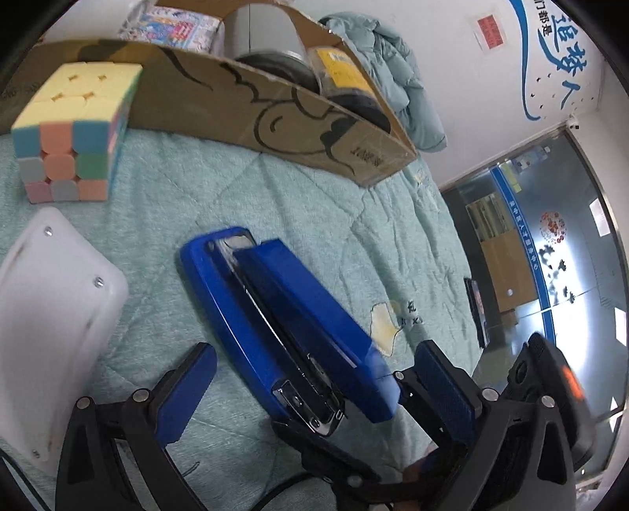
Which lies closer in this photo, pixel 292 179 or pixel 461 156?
pixel 292 179

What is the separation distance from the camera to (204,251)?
130 mm

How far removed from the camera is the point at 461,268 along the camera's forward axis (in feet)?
1.743

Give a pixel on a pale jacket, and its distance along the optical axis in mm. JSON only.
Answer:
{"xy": [404, 78], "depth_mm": 472}

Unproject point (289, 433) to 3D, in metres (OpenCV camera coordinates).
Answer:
(-0.014, 0.093, 0.117)

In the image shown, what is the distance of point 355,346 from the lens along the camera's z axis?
13.1 centimetres

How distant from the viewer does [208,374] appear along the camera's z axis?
101mm

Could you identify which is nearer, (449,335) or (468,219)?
(449,335)

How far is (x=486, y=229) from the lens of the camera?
2.074m

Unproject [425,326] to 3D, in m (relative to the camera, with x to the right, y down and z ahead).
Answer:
(0.147, 0.072, 0.291)

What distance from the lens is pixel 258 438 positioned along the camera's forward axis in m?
0.121

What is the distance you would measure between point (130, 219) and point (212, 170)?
74 millimetres

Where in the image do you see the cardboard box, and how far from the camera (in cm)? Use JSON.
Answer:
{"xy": [244, 103], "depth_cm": 13.7}

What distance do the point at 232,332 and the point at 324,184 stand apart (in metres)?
0.181

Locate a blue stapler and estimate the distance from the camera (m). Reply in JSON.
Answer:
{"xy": [284, 313], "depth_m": 0.136}

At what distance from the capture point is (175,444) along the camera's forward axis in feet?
0.290

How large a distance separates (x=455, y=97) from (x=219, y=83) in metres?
1.696

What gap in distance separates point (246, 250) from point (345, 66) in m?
0.217

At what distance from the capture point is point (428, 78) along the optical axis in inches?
36.37

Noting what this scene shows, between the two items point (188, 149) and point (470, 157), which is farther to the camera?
point (470, 157)

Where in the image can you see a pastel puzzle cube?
(74, 130)
